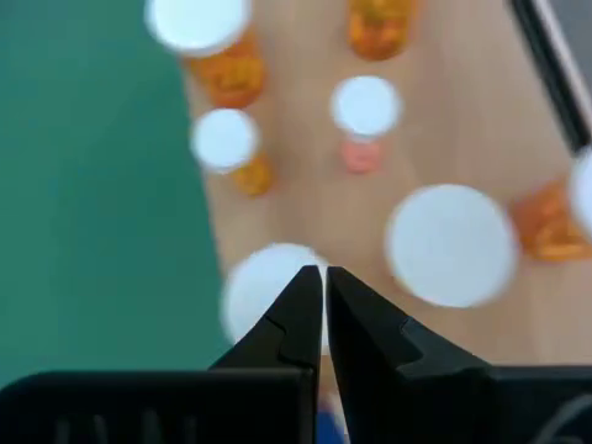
(1) Can you tell whether the round white cap seen at (x=366, y=102) is broader than 40 millimetres? Answer yes or no.
Solution: No.
